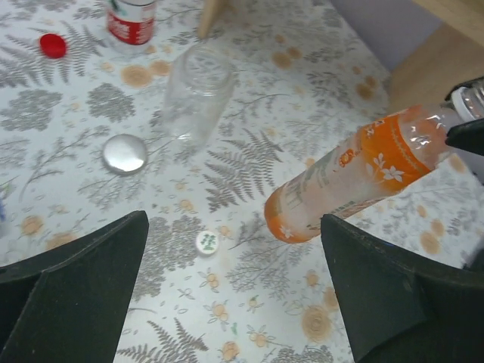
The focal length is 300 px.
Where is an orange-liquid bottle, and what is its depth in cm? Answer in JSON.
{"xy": [397, 149], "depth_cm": 18.6}
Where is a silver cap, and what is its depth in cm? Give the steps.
Pixel: (125, 153)
Opposite edges: (102, 154), (147, 154)
Apparent size = 147 - 102 = 45 px
True size: about 5.2 cm
Depth = focal length * true size / apparent size = 300 * 5.2 / 45 = 34.7 cm
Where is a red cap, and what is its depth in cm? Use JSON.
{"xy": [53, 44], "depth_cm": 38.5}
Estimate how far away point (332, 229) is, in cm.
13.5
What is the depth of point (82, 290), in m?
0.090
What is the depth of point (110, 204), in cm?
34.2
